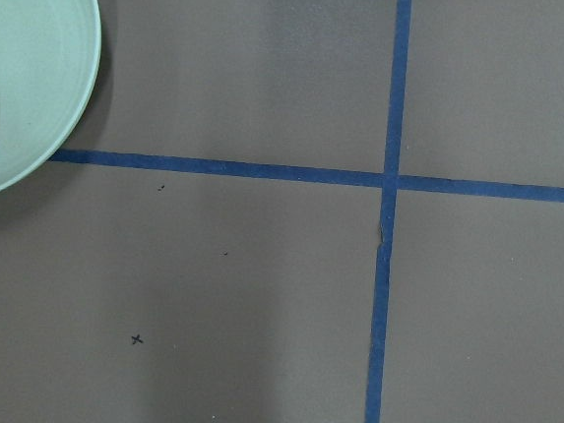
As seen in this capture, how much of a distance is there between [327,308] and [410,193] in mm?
99

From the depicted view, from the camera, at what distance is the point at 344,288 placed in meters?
0.316

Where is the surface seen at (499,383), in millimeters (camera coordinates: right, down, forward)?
(149, 118, 311)

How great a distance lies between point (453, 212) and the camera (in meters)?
0.315

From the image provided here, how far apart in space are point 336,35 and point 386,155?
0.305ft

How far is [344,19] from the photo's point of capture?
1.052ft

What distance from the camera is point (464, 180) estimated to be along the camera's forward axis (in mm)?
315

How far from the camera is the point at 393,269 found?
0.315 m

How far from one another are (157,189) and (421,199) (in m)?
0.185

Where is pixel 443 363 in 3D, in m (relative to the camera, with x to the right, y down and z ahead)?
(0.111, 0.104, 0.312)

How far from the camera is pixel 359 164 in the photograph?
12.51 inches

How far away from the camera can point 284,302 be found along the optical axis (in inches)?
12.49

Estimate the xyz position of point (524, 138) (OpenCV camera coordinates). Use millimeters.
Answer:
(170, -51, 314)

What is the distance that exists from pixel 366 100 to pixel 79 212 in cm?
21.7

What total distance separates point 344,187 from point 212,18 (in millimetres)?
154

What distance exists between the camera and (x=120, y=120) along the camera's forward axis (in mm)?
324

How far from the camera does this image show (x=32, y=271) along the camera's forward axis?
1.062ft

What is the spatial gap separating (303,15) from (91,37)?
14.7cm
